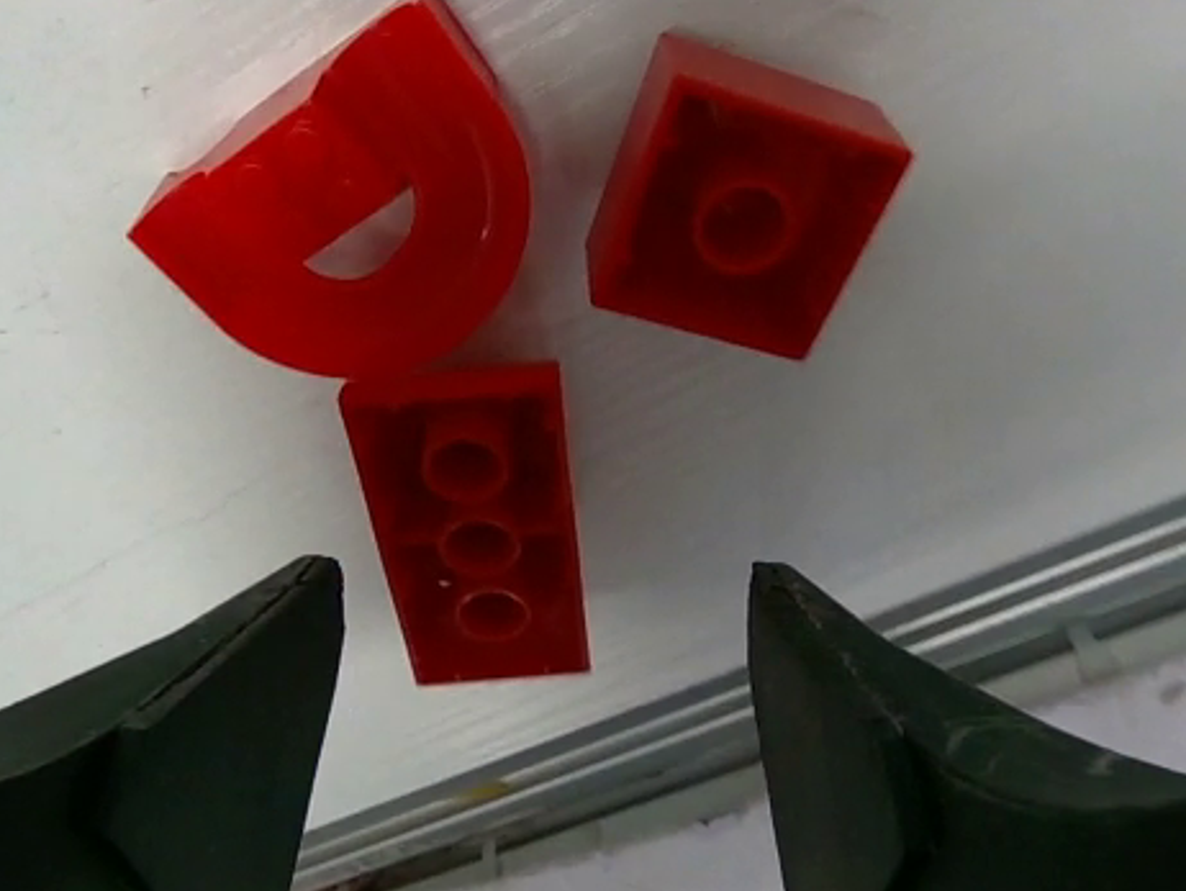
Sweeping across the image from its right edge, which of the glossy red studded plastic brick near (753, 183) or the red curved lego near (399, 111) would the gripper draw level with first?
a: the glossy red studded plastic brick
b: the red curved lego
a: the glossy red studded plastic brick
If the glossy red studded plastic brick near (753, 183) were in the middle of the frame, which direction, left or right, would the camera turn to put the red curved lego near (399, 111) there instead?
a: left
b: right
a: left
